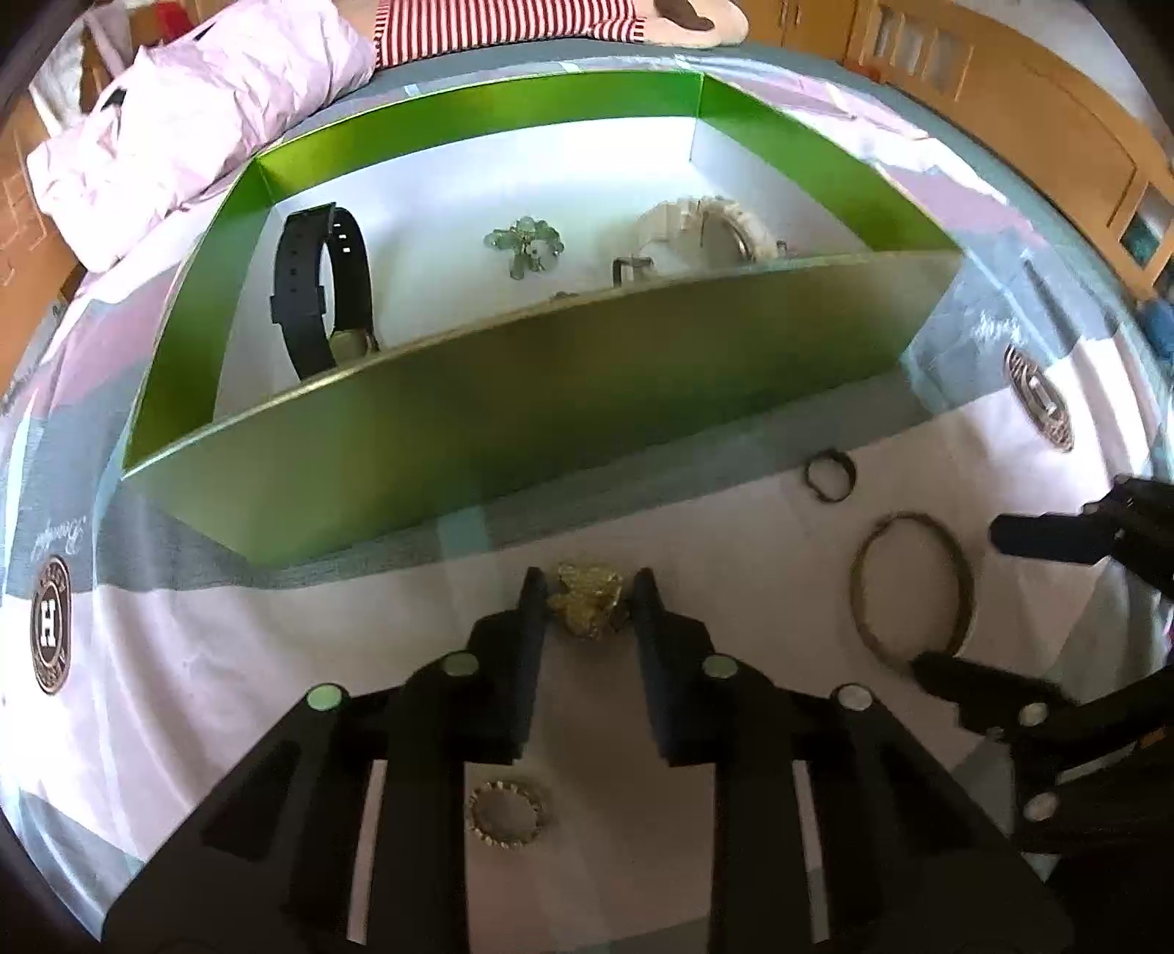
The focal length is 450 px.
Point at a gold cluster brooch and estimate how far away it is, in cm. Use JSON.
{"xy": [587, 605], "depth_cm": 11.9}
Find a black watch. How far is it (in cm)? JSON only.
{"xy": [322, 293], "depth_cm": 12.5}
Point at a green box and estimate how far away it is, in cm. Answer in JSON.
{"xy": [513, 425], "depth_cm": 11.0}
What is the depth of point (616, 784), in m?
0.102
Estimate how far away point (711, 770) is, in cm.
10.3
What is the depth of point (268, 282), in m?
0.170
